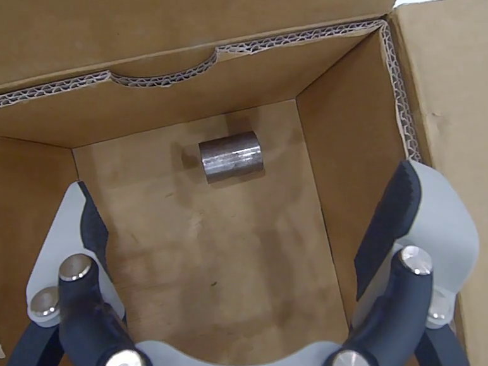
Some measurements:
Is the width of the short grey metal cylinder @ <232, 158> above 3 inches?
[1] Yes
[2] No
2
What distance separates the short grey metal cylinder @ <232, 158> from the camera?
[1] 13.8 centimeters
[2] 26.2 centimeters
2
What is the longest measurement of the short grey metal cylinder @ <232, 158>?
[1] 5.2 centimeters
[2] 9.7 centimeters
1
